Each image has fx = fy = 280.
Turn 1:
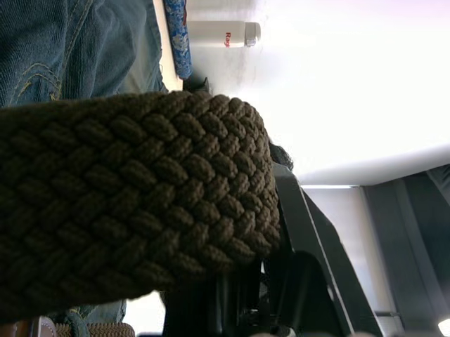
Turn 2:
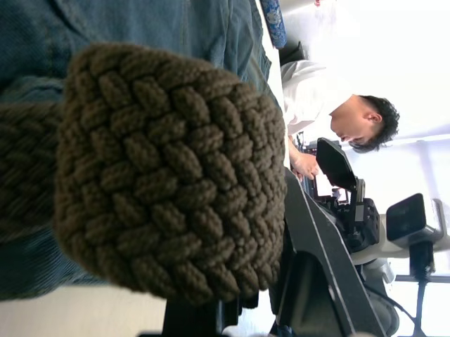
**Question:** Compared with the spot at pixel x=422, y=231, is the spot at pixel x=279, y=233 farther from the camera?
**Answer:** no

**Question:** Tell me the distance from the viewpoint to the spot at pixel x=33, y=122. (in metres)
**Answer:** about 0.061 m

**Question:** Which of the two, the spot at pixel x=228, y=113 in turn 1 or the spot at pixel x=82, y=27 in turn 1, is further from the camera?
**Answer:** the spot at pixel x=82, y=27 in turn 1

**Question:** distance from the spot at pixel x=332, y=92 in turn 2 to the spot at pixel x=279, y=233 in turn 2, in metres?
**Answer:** about 1.062 m

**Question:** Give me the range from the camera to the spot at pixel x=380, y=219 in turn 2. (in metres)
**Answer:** about 0.260 m

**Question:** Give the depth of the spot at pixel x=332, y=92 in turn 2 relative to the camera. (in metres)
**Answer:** about 1.013 m

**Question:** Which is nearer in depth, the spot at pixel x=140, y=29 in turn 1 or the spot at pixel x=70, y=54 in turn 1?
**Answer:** the spot at pixel x=70, y=54 in turn 1

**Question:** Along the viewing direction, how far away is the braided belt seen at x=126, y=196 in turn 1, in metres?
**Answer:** about 0.053 m

